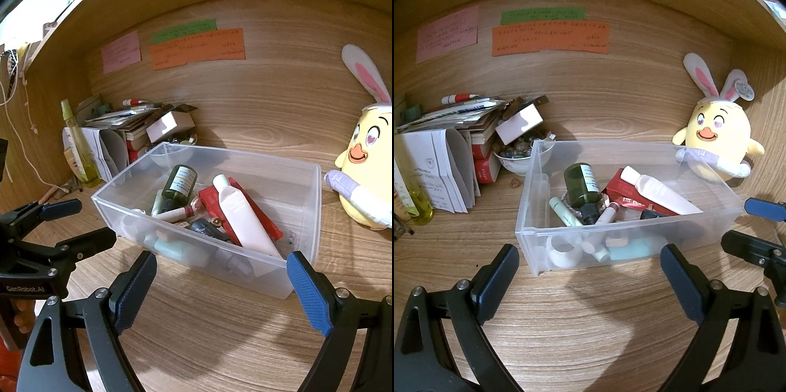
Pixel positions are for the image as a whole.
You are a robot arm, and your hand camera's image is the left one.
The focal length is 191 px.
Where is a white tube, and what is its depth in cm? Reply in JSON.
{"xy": [242, 212], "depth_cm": 21.5}
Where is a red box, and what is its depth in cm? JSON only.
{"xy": [211, 199], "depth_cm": 25.4}
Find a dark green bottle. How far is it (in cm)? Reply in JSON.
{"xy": [179, 182], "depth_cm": 26.1}
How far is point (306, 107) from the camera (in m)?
0.275
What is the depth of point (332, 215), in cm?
25.1
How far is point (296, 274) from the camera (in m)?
0.098
